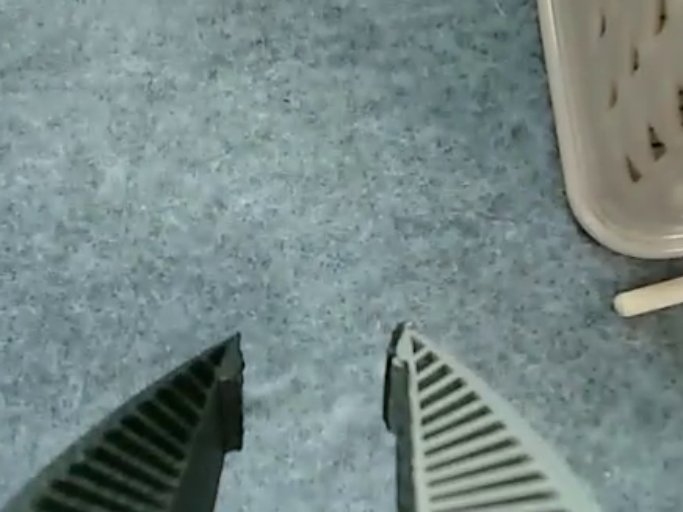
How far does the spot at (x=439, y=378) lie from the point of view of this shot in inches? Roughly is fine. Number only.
5
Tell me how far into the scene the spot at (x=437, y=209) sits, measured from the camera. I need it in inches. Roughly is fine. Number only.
7
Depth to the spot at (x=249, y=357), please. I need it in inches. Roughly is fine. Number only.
7
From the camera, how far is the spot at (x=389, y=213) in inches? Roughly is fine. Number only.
7
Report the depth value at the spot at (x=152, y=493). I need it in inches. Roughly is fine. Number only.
4
